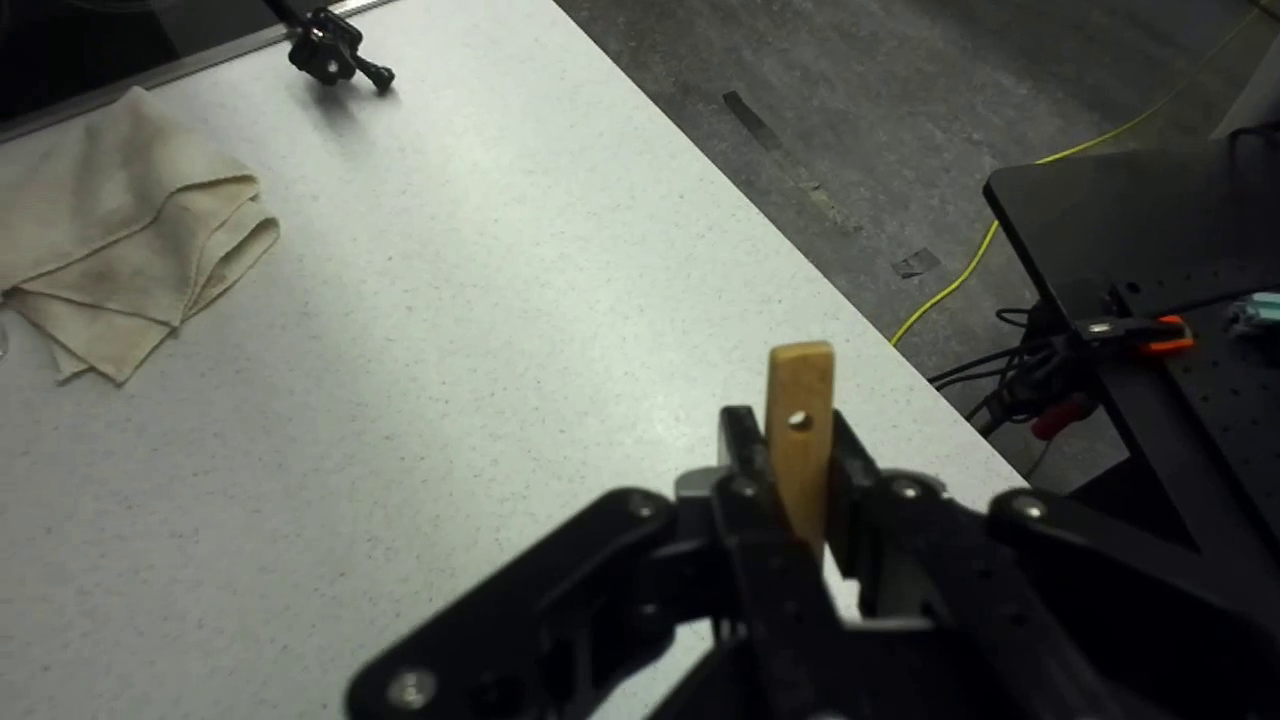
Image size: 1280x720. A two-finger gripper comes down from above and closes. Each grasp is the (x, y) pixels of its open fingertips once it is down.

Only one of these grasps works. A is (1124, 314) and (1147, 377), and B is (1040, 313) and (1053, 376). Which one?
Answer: A

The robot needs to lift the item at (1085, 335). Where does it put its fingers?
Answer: [[1085, 311], [1117, 382]]

